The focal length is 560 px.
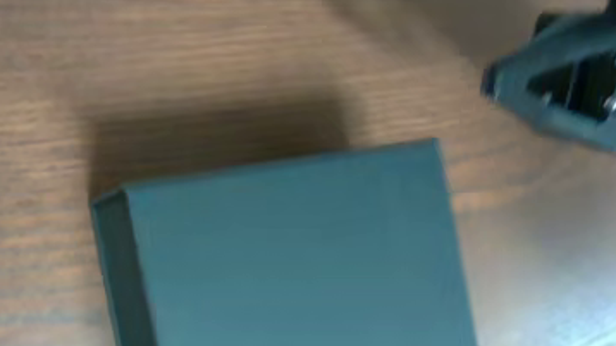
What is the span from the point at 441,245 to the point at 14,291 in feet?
0.83

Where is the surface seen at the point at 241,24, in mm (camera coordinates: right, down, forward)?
(-47, -102, 397)

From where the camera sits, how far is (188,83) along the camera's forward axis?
36.7 cm

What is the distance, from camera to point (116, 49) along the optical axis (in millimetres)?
342

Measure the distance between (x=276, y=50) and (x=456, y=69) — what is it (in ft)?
0.59

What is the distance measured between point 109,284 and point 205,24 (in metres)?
0.18

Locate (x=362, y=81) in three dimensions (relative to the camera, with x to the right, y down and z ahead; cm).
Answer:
(3.9, -6.9, 45.0)

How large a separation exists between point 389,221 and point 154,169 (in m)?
0.15

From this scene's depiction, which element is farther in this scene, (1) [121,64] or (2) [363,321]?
(1) [121,64]

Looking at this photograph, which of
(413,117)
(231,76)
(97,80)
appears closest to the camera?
(97,80)

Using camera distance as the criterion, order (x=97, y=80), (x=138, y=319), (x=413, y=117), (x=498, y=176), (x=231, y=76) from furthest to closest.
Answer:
(x=498, y=176) > (x=413, y=117) > (x=231, y=76) > (x=97, y=80) > (x=138, y=319)

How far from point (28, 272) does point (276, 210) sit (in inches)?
5.73

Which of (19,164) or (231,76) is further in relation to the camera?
(231,76)

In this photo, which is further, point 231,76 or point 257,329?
point 231,76

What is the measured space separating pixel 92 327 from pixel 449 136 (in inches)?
12.95

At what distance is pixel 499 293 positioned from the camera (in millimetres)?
506

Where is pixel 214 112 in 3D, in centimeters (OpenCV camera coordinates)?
(-6.3, -4.0, 37.5)

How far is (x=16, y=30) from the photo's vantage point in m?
0.31

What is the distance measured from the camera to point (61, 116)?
0.32 metres

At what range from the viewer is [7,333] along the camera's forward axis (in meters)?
0.28

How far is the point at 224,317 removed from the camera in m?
0.27

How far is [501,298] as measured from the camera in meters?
0.51

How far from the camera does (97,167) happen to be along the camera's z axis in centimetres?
32.4
